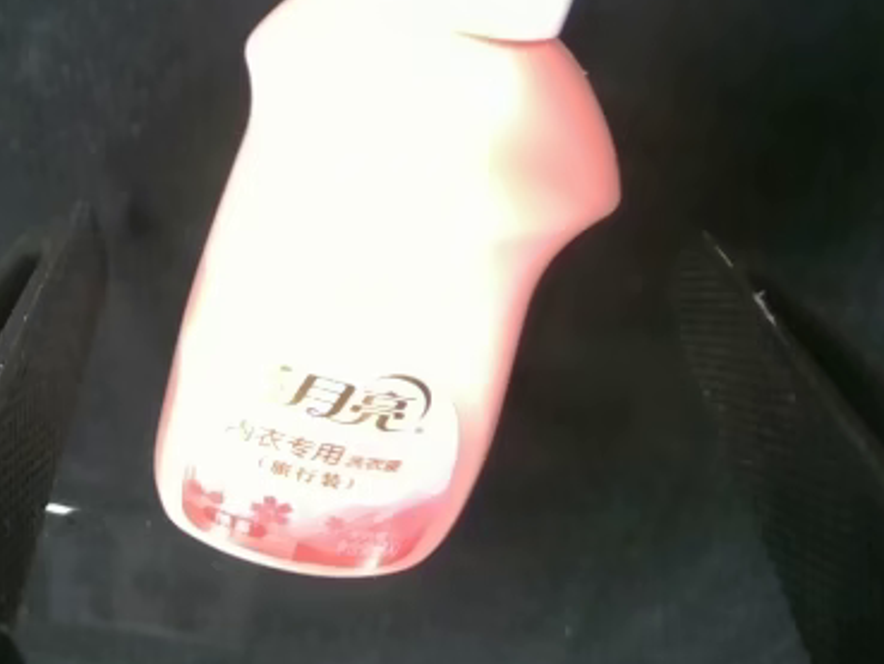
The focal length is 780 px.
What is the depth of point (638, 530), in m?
0.16
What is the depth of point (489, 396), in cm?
10.4
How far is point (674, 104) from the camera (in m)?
0.11
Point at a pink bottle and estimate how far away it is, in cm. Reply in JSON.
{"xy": [422, 178], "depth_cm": 8.9}
